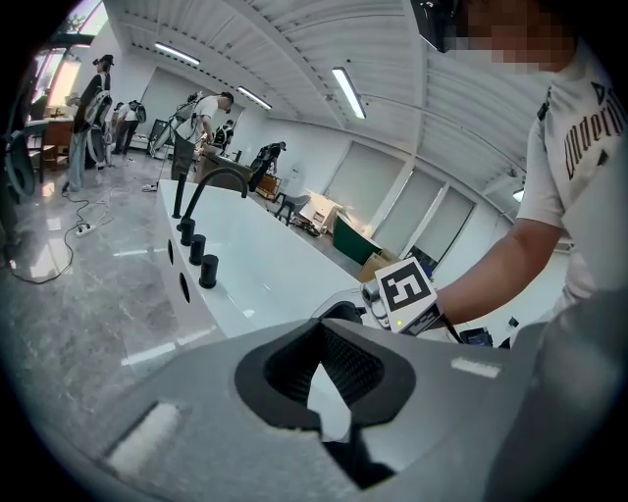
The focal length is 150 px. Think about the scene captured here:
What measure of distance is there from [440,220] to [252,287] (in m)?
3.935

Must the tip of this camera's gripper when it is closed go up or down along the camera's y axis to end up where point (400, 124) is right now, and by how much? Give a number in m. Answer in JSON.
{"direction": "up", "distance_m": 2.587}

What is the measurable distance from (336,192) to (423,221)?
2380 mm

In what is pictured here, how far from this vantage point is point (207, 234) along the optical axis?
1101 millimetres

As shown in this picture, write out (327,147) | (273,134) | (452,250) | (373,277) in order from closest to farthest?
(373,277), (452,250), (327,147), (273,134)

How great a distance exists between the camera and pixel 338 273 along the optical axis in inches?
37.16

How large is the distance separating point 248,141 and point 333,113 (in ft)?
11.708

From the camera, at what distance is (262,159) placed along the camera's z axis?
3.352 meters

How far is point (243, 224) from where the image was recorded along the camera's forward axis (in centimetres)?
123.4

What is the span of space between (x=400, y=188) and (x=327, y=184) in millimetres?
1951

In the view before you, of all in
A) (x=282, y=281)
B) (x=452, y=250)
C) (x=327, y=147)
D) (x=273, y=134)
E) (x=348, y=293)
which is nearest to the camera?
(x=348, y=293)

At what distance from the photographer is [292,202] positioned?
1.926 meters

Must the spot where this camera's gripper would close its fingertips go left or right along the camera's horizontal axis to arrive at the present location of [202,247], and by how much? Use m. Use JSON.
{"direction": "left", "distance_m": 0.339}

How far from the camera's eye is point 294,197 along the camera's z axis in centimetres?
207.8

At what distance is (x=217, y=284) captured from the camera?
1.227 ft

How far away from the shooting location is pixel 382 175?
3362 mm

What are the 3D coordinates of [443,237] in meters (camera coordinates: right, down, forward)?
(2.992, -0.248, 2.832)

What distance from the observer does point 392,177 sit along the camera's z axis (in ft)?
10.666

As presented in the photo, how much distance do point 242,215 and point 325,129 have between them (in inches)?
166.01

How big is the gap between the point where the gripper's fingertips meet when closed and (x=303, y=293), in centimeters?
99.7

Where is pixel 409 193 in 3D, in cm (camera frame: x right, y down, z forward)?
(228.5, -132.6, 311.0)

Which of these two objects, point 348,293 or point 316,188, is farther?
point 316,188

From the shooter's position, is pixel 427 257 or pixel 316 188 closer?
pixel 427 257

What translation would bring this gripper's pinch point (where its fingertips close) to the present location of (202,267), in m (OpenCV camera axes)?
(-0.294, -0.005, 0.213)

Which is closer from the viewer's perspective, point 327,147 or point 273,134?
point 327,147

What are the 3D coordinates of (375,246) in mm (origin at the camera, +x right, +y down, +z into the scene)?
(1257, -37, 2962)

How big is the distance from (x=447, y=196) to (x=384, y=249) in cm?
205.2
